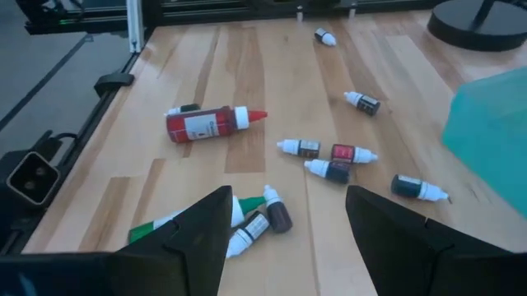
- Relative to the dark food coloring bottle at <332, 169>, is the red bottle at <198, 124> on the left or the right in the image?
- Left
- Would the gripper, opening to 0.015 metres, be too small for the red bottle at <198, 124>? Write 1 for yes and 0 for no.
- 1
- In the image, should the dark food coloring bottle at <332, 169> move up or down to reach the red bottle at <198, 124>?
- Up
